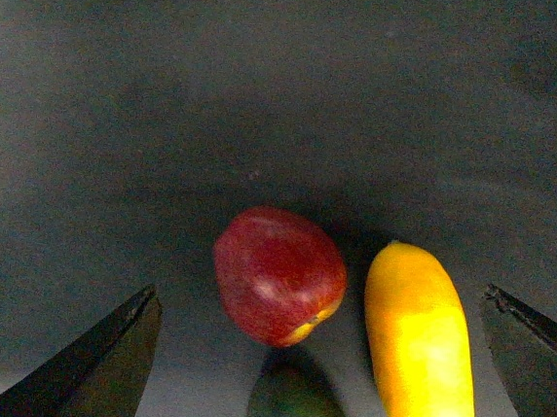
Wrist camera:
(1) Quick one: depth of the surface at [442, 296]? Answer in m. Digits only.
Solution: 0.222
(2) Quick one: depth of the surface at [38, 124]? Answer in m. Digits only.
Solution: 0.338
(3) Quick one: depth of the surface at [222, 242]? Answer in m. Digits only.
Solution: 0.253
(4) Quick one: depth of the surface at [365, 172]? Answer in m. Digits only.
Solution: 0.292
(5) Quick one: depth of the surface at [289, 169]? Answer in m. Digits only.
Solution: 0.299
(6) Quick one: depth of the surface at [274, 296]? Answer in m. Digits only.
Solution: 0.216
